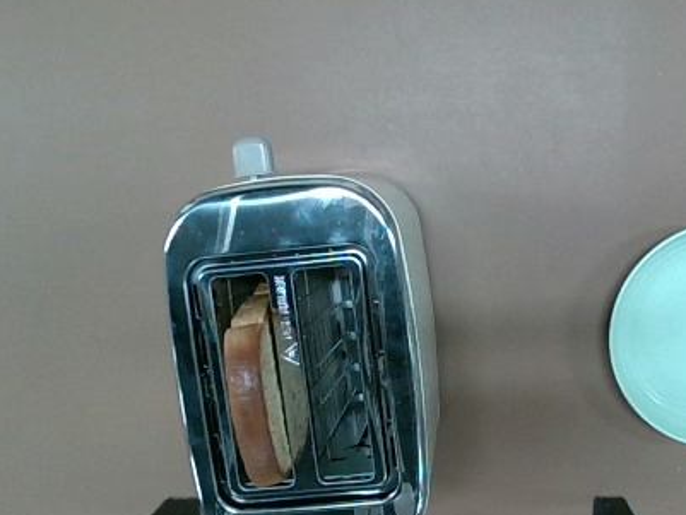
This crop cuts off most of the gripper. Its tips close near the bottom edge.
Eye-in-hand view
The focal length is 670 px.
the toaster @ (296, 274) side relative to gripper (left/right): left
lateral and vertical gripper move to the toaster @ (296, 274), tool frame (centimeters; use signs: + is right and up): (-8, 3)
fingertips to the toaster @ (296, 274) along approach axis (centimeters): 25
